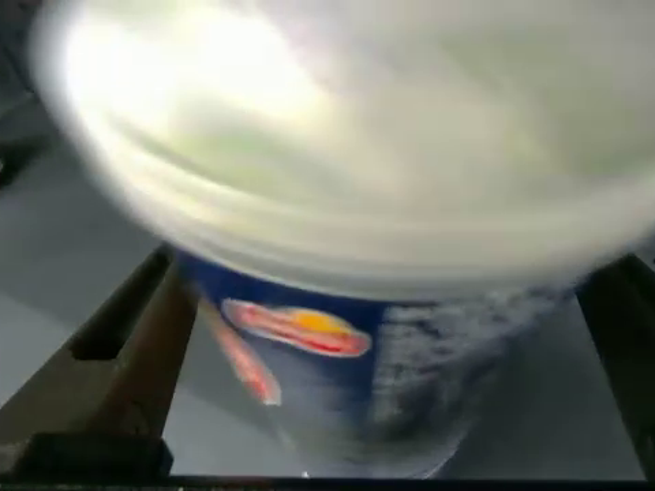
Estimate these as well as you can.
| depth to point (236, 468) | 8 in. |
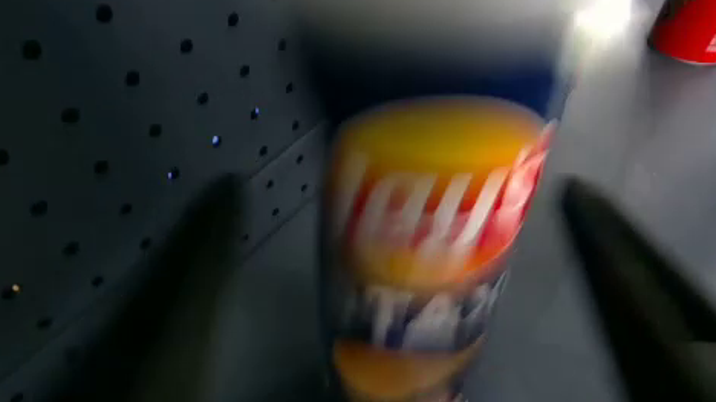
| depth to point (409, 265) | 5 in. |
